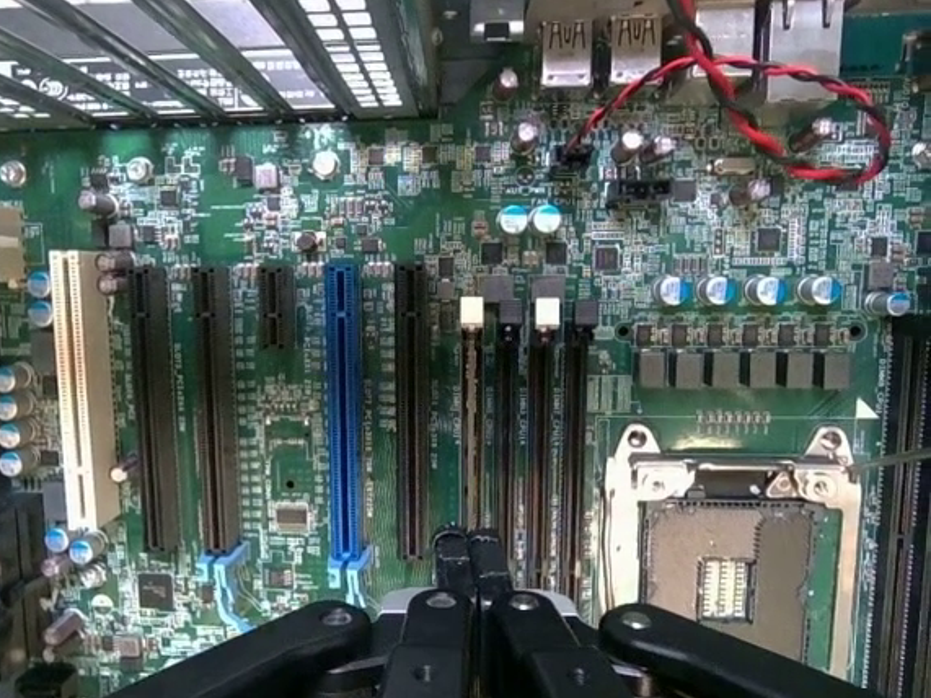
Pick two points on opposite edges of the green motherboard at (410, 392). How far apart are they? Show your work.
Real span ≈ 23.7 cm
Edges: (112, 421), (887, 347)
Apparent span = √((887 − 112)² + (421 − 347)²) = 779 px
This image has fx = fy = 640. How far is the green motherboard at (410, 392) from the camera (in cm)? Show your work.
Depth = focal length × real span ÷ apparent span = 640 × 23.7 ÷ 779 = 19.5 cm
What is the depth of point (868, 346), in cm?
18.5
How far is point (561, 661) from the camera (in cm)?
8.6
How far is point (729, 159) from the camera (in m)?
0.180
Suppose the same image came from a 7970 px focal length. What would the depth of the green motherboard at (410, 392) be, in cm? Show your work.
Depth = focal length × real span ÷ apparent span = 7970 × 23.7 ÷ 779 = 242.5 cm
